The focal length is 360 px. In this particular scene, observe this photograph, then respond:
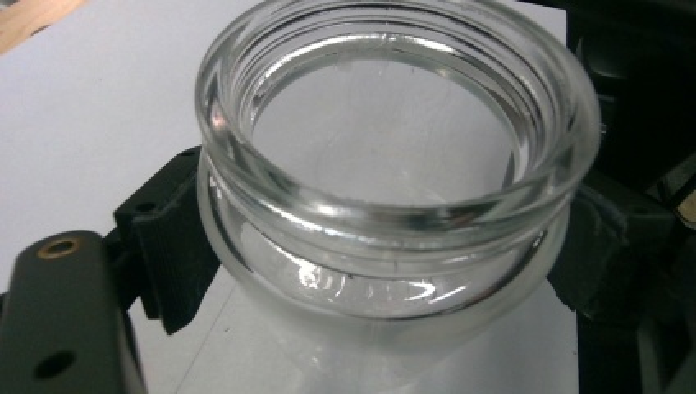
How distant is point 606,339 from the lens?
21.1 cm

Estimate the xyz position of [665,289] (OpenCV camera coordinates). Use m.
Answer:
(0.059, 0.017, 0.066)

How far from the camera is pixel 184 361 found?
0.620 feet

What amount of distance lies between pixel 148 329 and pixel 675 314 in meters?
0.222

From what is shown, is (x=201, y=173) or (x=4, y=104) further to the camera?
(x=4, y=104)

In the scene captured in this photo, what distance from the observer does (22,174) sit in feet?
0.819

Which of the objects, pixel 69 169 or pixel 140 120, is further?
pixel 140 120

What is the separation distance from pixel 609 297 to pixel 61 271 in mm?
109

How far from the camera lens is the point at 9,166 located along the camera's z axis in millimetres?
252

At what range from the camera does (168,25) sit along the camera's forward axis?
361mm

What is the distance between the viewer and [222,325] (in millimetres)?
200

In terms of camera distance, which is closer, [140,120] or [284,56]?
[284,56]

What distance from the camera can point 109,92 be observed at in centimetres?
30.1

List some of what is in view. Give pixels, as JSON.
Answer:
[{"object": "clear glass jar", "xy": [394, 187]}]

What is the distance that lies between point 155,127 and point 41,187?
8.5 centimetres

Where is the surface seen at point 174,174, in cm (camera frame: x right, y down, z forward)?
(-4.2, -0.5, 8.6)

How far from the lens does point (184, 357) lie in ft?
0.624
